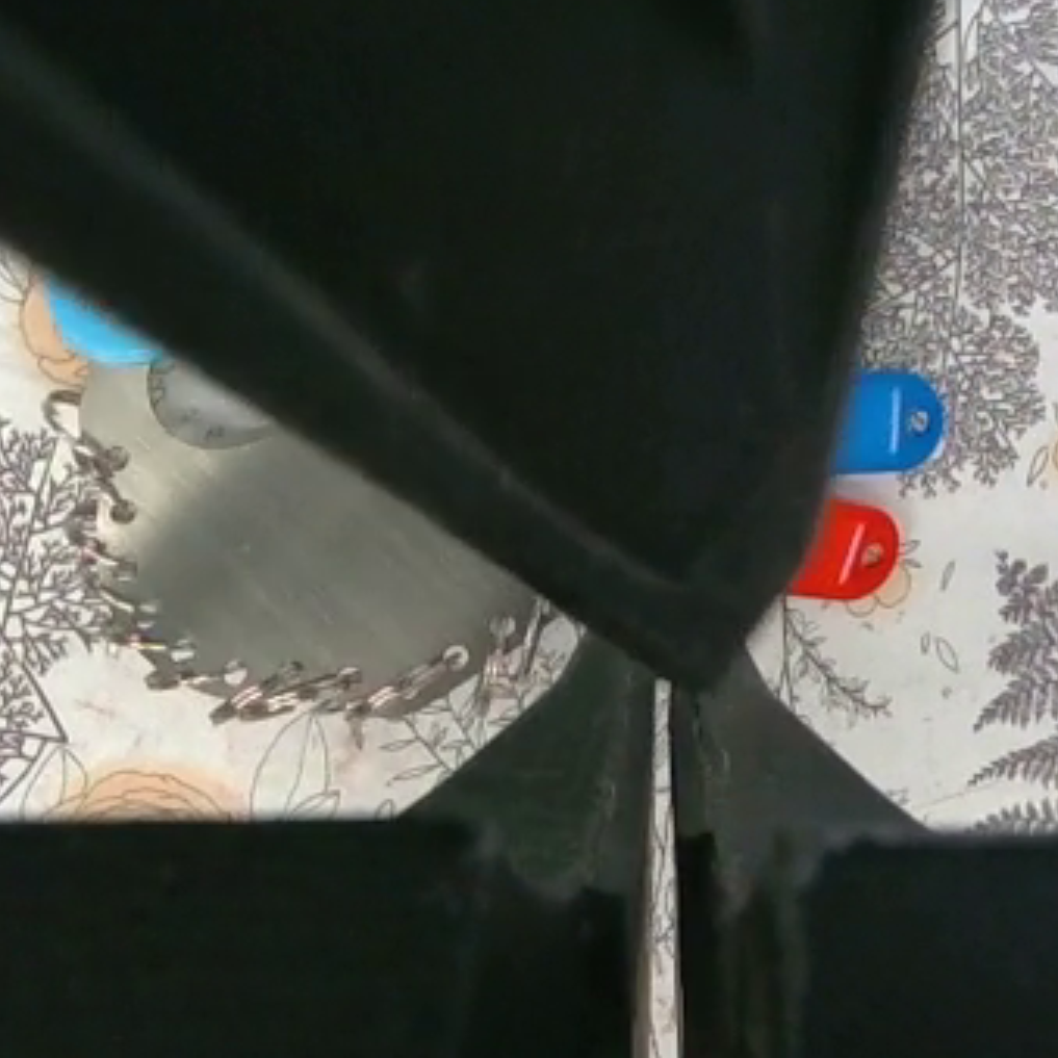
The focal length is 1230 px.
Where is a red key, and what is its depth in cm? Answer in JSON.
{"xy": [853, 557], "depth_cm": 25.4}
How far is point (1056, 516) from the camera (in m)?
0.282
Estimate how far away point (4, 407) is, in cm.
22.5
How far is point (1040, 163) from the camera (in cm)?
27.8
